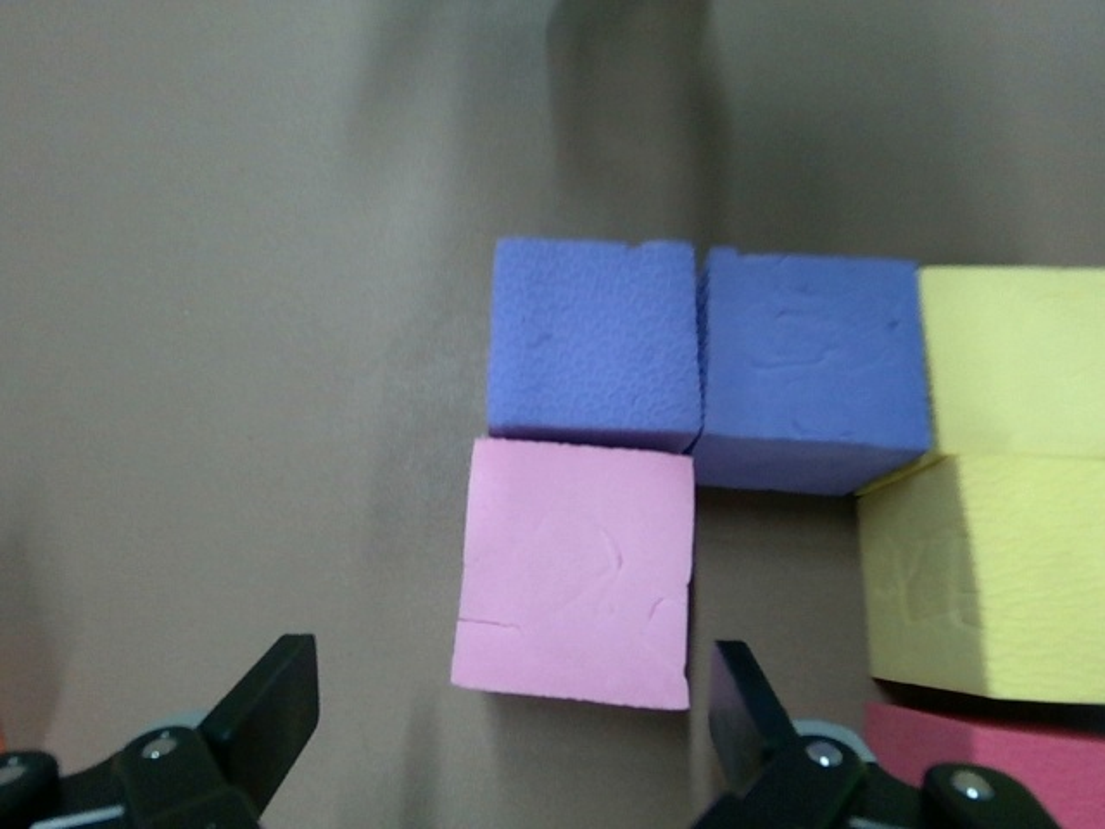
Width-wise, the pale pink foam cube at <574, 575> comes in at 5.8cm.
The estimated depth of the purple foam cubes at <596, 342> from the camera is 18.8cm.
